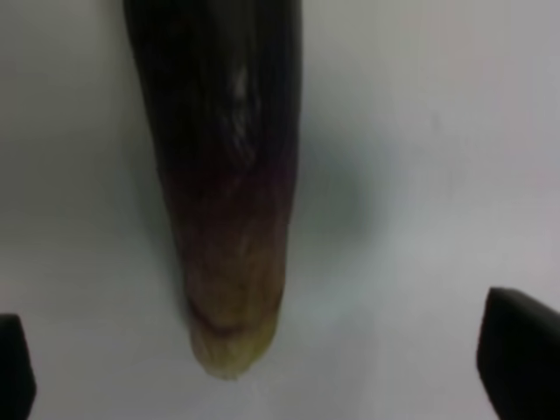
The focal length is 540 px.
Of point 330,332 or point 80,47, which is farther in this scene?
point 330,332

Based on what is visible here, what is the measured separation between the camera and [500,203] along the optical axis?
0.176m

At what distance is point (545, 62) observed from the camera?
0.548ft

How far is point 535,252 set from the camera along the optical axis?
181 millimetres

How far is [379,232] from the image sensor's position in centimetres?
17.5

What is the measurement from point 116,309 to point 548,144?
14.8 centimetres

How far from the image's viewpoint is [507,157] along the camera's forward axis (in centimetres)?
17.3

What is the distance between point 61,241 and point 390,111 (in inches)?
4.29

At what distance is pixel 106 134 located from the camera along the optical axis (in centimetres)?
16.1

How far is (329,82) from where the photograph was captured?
163mm

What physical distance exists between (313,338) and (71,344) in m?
0.079

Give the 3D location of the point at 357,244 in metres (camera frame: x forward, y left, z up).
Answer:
(0.175, -0.024, -0.008)

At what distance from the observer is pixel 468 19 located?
16.2 centimetres

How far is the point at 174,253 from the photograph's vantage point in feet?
0.560

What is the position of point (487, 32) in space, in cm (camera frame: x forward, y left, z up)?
(16.3, -6.1, 5.7)

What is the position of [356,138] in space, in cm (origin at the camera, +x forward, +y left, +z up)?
(16.7, -2.2, 2.6)

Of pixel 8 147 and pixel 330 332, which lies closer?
pixel 8 147

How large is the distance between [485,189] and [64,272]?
0.136 metres

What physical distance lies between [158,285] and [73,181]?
4.1 cm

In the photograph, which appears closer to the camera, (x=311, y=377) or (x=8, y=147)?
(x=8, y=147)

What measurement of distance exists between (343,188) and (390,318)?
0.157ft
